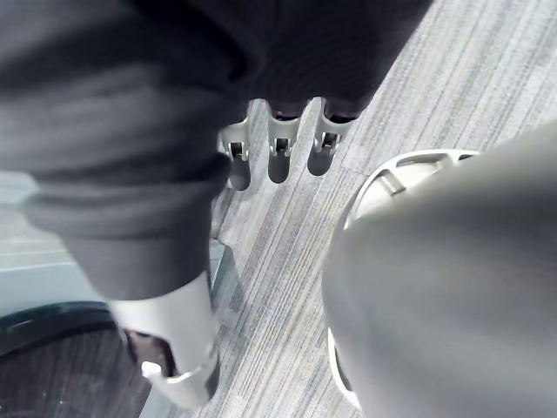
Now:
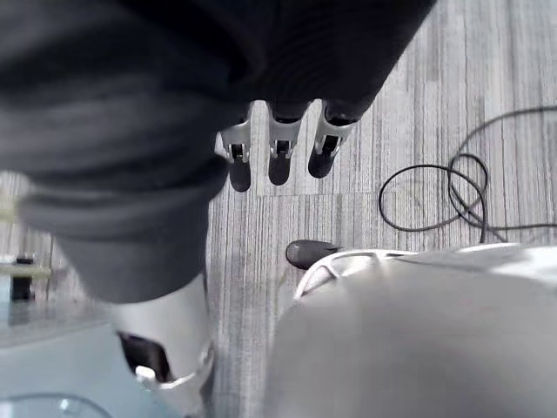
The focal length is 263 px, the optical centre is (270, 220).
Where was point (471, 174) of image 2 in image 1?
out of view
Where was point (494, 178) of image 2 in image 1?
out of view
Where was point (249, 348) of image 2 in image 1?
[273, 308]
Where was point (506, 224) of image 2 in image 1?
out of view
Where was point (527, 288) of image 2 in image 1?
out of view
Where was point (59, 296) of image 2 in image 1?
hidden
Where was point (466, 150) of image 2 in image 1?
out of view
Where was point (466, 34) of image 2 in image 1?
out of view
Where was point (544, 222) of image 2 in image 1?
out of view
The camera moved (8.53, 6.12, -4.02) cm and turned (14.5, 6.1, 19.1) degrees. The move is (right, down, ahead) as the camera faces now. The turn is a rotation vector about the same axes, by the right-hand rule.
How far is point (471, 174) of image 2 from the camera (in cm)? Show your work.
Match in image 1: out of view, so can't triangulate
Depth ~ 55.1 cm
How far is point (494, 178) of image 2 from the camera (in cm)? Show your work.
Match in image 1: out of view, so can't triangulate
Depth ~ 54.0 cm
